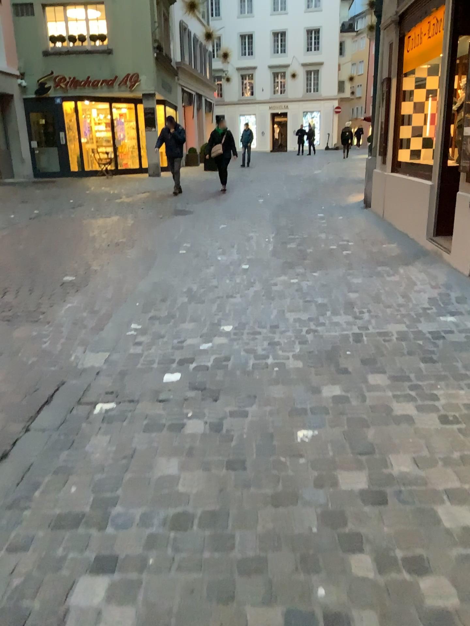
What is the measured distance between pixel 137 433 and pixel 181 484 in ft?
1.53

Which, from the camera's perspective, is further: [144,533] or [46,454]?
[46,454]

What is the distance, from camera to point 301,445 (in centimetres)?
220

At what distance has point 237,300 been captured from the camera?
4.23 metres

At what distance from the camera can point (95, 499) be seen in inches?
77.1

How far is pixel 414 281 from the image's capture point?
444 cm

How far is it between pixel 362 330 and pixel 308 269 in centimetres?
161

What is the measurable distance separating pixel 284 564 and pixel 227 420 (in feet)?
3.00

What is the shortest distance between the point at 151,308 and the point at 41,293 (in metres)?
1.11

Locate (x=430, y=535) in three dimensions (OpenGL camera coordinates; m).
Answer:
(0.63, -0.74, -1.67)

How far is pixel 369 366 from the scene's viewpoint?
2.90 m

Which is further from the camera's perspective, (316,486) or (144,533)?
(316,486)

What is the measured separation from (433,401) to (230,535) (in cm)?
126

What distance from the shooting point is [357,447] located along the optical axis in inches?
84.8

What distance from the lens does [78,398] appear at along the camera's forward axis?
2754 mm

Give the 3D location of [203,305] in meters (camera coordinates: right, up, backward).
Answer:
(-0.25, 0.00, -4.16)

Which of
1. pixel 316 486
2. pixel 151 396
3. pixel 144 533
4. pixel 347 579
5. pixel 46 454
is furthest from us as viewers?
pixel 151 396

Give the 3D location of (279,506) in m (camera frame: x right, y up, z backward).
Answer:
(0.16, -0.71, -1.85)

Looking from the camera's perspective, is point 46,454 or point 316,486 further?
point 46,454

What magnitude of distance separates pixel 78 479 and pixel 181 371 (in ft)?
3.44

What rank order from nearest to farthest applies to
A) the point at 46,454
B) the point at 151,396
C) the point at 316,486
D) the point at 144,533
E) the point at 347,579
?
the point at 347,579 < the point at 144,533 < the point at 316,486 < the point at 46,454 < the point at 151,396

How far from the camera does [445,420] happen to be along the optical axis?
2.30 metres

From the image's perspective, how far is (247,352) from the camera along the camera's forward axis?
3.25m
